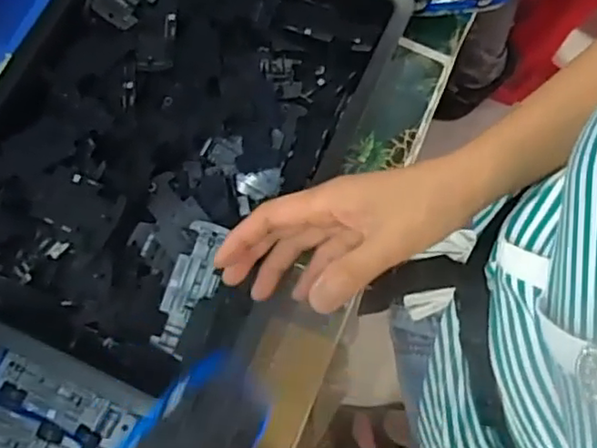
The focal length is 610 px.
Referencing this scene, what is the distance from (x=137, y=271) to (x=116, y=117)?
141 millimetres

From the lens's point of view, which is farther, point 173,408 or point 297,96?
point 297,96

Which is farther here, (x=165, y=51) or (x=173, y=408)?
(x=165, y=51)

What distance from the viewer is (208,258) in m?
0.54

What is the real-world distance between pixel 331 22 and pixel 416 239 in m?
0.35

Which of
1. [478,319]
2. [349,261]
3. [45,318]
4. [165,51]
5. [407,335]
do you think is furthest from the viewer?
[165,51]

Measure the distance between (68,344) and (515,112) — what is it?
0.39 metres

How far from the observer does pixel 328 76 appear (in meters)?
0.62

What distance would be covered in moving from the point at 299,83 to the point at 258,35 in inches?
2.56

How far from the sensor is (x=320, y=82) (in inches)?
24.46

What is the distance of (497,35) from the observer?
110.4 centimetres

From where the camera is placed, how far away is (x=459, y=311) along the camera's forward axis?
384mm

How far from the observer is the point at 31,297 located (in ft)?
1.68

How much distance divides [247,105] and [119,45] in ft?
0.45

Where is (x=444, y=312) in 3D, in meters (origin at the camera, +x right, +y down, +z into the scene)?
(0.095, 0.057, 0.402)

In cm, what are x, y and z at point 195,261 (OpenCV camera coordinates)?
(-9.1, 3.2, 53.7)

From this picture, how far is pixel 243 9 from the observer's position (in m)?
0.61

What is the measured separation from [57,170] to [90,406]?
8.14 inches

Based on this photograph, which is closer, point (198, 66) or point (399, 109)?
point (198, 66)

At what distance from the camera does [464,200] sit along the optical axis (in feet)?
1.09

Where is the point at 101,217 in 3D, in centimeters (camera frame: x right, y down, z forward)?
(-16.0, -0.6, 49.3)

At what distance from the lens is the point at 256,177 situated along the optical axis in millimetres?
597

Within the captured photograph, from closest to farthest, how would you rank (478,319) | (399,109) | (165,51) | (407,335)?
(478,319), (407,335), (165,51), (399,109)
